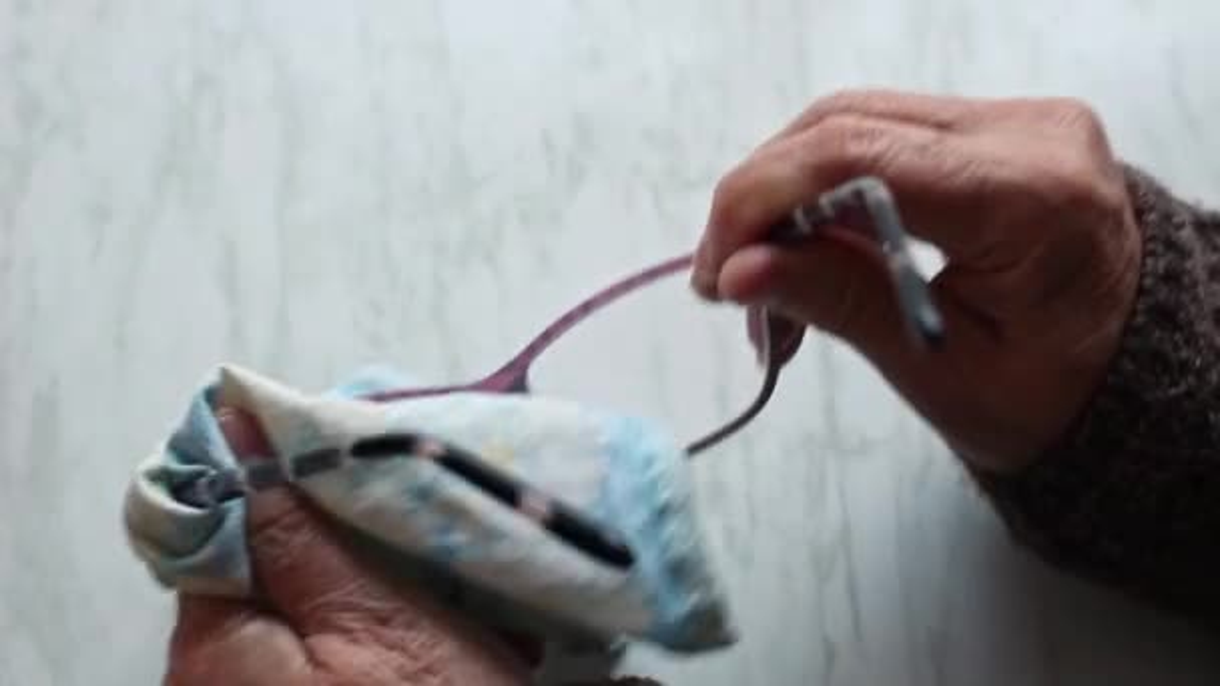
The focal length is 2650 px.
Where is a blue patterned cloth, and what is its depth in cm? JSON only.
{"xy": [456, 512], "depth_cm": 49.0}
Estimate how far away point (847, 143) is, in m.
0.49
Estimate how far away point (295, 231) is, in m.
0.60
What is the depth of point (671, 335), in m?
0.58
